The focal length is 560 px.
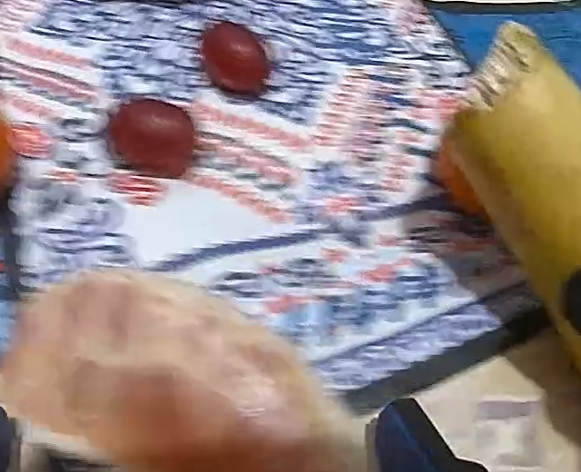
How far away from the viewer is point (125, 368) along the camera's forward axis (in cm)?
10.9

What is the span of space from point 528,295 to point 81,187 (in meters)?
0.132

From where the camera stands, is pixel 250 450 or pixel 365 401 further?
pixel 365 401

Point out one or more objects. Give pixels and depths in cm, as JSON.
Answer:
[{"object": "pinkish wedge", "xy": [218, 471], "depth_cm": 10.3}]

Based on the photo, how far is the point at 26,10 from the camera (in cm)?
18.0

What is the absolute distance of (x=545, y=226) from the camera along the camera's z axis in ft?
0.378

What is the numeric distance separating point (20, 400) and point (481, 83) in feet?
0.409

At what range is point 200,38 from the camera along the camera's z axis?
168mm

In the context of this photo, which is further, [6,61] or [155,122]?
[6,61]

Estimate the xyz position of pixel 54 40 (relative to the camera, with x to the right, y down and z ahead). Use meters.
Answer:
(-0.081, -0.070, 0.176)

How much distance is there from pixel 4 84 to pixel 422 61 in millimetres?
146

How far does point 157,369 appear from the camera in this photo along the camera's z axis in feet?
0.358

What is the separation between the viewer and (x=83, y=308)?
0.114 metres

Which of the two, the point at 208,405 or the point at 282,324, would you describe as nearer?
the point at 208,405

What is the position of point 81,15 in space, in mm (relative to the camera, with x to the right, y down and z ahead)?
(-74, -82, 184)

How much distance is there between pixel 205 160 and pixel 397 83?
73 mm

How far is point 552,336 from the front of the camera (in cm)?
14.5

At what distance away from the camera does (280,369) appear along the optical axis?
111 millimetres
